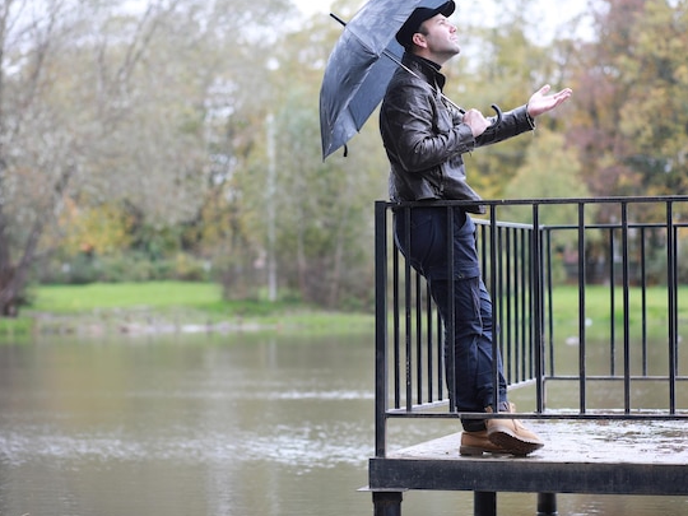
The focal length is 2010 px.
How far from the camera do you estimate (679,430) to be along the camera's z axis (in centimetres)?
1006

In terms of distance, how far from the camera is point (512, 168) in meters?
76.0

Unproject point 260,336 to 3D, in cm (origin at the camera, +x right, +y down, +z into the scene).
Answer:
(-174, 165, 4195)

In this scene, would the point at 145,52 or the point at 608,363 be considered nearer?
the point at 608,363

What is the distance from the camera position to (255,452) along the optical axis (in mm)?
14914

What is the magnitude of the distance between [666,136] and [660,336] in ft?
82.2

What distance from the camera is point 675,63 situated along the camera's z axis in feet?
199

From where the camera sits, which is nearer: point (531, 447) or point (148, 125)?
point (531, 447)

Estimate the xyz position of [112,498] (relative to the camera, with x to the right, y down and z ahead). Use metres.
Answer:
(-1.37, 1.43, 11.89)

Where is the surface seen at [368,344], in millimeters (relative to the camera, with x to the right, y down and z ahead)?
(450, 1568, 36394)

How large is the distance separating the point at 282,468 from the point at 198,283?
62.8m

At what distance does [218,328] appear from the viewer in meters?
48.8

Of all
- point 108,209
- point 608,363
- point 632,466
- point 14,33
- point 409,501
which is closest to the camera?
point 632,466

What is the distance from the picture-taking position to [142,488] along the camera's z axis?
40.8ft

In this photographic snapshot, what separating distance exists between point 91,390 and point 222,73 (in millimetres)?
42228

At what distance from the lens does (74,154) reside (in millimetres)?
51225

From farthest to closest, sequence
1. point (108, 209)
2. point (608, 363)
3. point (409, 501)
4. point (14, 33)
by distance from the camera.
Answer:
point (108, 209) → point (14, 33) → point (608, 363) → point (409, 501)

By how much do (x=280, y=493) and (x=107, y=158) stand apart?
41267mm

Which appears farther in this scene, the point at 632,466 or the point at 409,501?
the point at 409,501

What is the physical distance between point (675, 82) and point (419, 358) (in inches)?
2125

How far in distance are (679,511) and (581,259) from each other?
321 centimetres

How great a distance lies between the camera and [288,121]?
6104 centimetres

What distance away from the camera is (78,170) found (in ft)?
169
